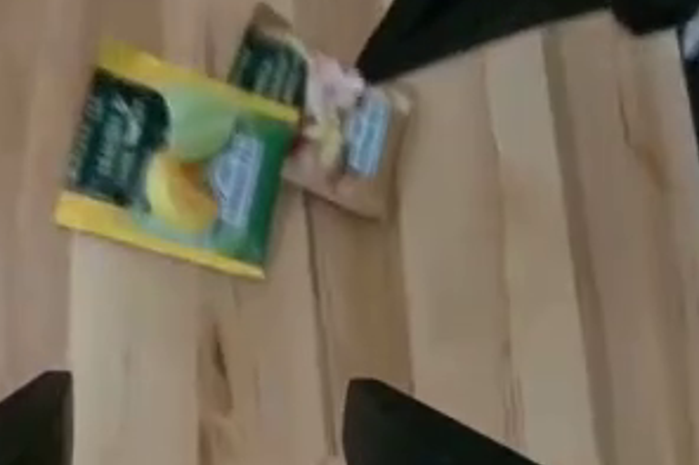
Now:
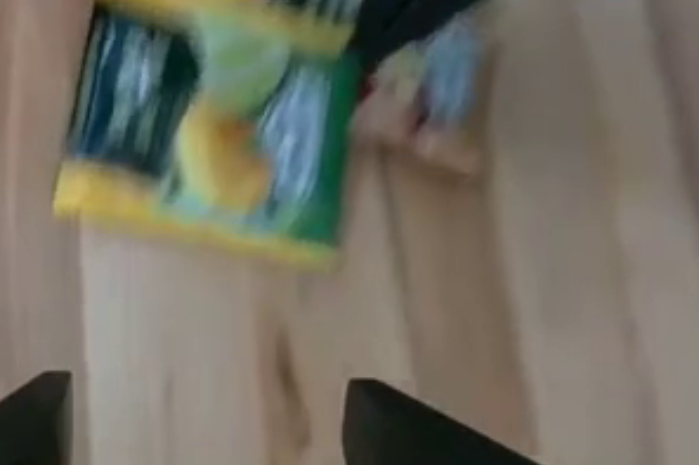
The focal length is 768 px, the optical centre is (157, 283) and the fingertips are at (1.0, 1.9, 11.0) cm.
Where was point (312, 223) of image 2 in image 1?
[247, 245]
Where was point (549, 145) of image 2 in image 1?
[449, 198]
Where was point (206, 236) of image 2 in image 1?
[165, 250]
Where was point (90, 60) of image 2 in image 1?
[87, 115]
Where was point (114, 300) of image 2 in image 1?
[93, 292]
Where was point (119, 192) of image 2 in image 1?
[102, 214]
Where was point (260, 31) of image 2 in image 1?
[218, 101]
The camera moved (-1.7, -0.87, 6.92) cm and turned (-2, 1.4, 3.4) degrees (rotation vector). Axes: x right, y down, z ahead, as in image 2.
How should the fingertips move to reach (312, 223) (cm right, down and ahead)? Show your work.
Same point in image 1: (247, 245)
Lens distortion: small
Without the rotation = (247, 245) rotated by (2, -1.4, -3.4) degrees = (225, 213)
Shift in x = 225 - 312 = -87 px
Pixels from centre = 225 - 157 = 68 px
Depth = (focal length * move right - pixels from centre * move ahead) / shift = (768 * (-1.7) - 68 * 6.92) / (-87) = (-1305.6 - 470.56) / (-87) = -1776.16 / (-87) = 20.4 cm
Right of the camera = (x - centre x) * depth / focal length = (312 - 157) * 20.4 / 768 = 4.1 cm
Down from the camera = (y - centre y) * depth / focal length = (223 - 283) * 20.4 / 768 = -1.6 cm
From the fingertips = (right, down, depth) - fingertips = (4.1, -1.6, 20.4) - (1.0, 1.9, 11.0) = (3.1, -3.5, 9.4) cm
Would closing now pinch that exact spot? no
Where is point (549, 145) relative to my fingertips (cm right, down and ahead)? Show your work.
Same point in image 1: (449, 198)
Lens distortion: small
Without the rotation = (449, 198) rotated by (2, -1.4, -3.4) degrees = (423, 155)
Shift in x = 423 - 549 = -126 px
Pixels from centre = 423 - 157 = 266 px
Depth = (focal length * move right - pixels from centre * move ahead) / shift = (768 * (-1.7) - 266 * 6.92) / (-126) = (-1305.6 - 1840.72) / (-126) = -3146.32 / (-126) = 25.0 cm
Right of the camera ≈ 12.9 cm
Down from the camera ≈ -4.6 cm
From the fingertips = (right, down, depth) - fingertips = (12.9, -4.6, 25.0) - (1.0, 1.9, 11.0) = (11.9, -6.5, 14.0) cm
Would closing now pinch that exact spot? no
